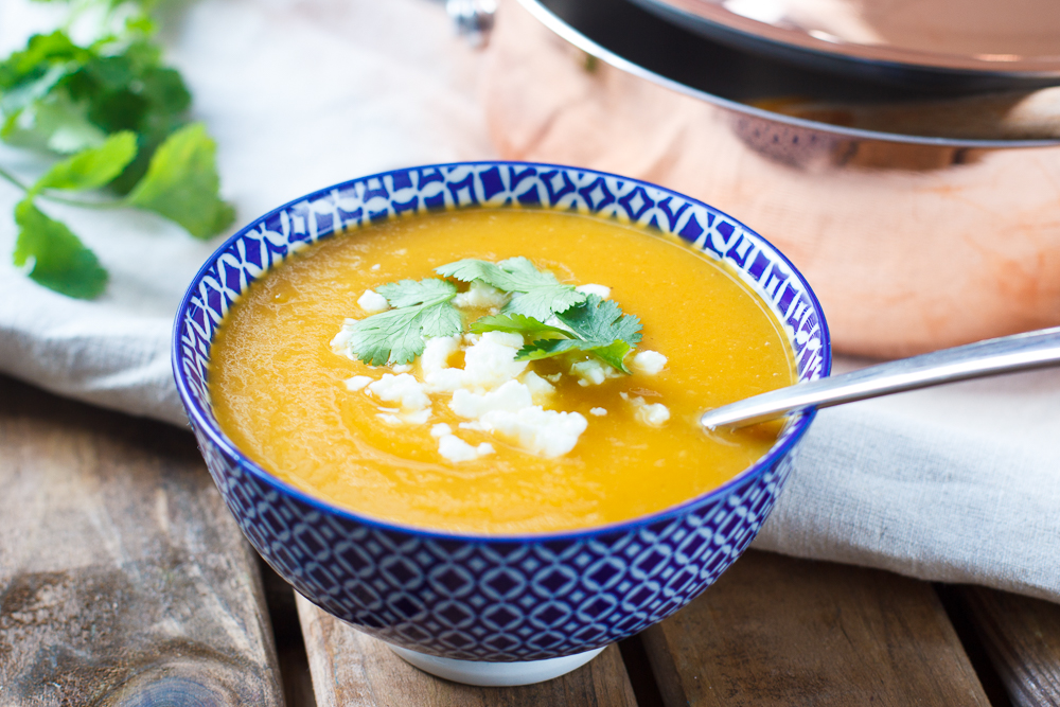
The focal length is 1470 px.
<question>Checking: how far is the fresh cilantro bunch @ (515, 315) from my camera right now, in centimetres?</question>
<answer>37.0cm</answer>
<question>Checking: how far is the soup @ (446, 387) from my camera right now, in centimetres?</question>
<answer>35.9cm</answer>
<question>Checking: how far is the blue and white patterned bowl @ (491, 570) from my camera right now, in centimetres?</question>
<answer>30.2cm</answer>
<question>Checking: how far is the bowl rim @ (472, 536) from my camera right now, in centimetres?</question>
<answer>29.6cm</answer>
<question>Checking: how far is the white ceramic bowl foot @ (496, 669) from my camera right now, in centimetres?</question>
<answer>35.5cm</answer>
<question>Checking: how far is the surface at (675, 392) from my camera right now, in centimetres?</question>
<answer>36.2cm</answer>
